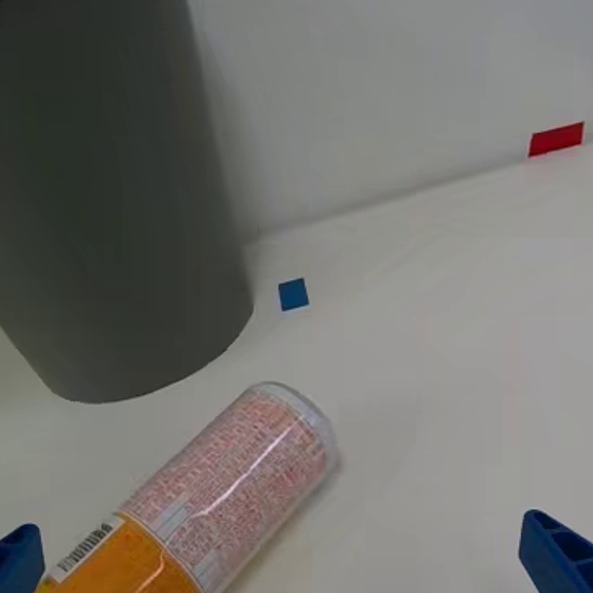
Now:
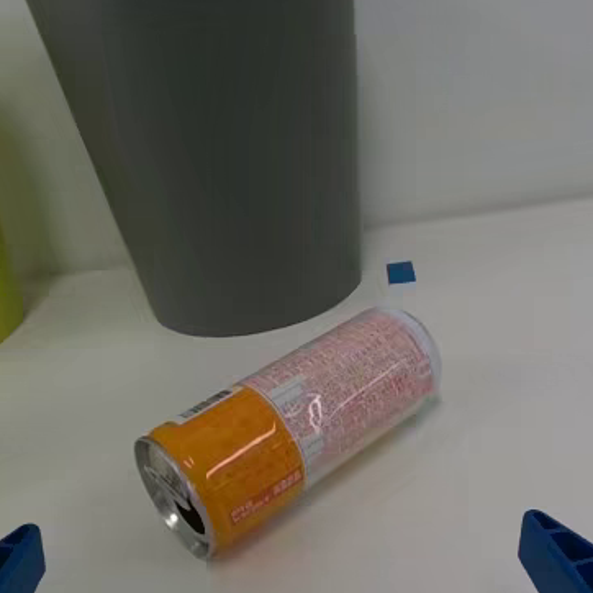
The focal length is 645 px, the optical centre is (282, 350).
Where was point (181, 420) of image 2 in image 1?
[60, 574]
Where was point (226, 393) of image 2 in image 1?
[107, 531]
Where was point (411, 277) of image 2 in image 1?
[305, 300]
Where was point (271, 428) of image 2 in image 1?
[158, 566]
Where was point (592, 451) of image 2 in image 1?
[492, 508]
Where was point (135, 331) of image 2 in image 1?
[24, 404]
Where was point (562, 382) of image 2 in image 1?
[459, 422]
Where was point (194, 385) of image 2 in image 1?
[90, 470]
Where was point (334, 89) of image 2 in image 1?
[185, 132]
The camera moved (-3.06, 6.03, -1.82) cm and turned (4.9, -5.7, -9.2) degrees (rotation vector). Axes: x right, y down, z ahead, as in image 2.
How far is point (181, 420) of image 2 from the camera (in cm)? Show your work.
Same point in image 1: (60, 574)
Lens distortion: small
Without the rotation = (60, 574) rotated by (-4.9, 5.7, 9.2) degrees = (87, 595)
Shift in y = 595 − 420 = 175 px
Pixels from centre = 595 − 350 = 245 px
Depth = (focal length × move down − pixels from centre × move ahead) ÷ shift = (645 × 6.03 − 245 × (-1.82)) ÷ 175 = (3889.35 − (-445.9)) ÷ 175 = 4335.25 ÷ 175 = 24.8 cm
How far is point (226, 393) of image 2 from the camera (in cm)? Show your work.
Same point in image 1: (107, 531)
Lens distortion: small
Without the rotation = (107, 531) rotated by (-4.9, 5.7, 9.2) degrees = (140, 561)
Shift in y = 561 − 393 = 168 px
Pixels from centre = 561 − 350 = 211 px
Depth = (focal length × move down − pixels from centre × move ahead) ÷ shift = (645 × 6.03 − 211 × (-1.82)) ÷ 168 = (3889.35 − (-384.02)) ÷ 168 = 4273.37 ÷ 168 = 25.4 cm
